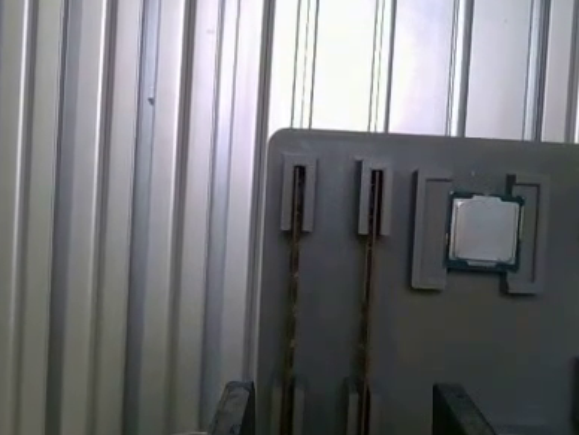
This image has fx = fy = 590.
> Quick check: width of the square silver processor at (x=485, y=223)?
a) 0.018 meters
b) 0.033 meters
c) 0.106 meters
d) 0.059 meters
b
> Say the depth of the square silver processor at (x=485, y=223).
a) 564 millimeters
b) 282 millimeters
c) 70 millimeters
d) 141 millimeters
b
